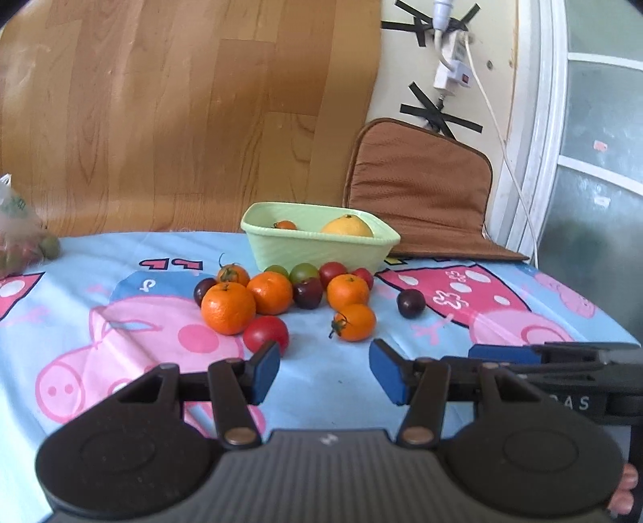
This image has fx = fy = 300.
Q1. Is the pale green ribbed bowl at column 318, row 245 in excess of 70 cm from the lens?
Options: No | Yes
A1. No

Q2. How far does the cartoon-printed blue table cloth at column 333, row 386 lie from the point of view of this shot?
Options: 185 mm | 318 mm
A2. 185 mm

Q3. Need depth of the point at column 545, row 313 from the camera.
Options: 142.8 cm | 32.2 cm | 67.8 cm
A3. 32.2 cm

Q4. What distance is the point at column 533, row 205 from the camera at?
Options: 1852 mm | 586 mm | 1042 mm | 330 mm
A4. 586 mm

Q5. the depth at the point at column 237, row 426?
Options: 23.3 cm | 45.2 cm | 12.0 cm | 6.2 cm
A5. 6.2 cm

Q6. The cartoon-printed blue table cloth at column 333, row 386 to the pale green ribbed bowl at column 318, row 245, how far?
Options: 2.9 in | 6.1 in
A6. 6.1 in

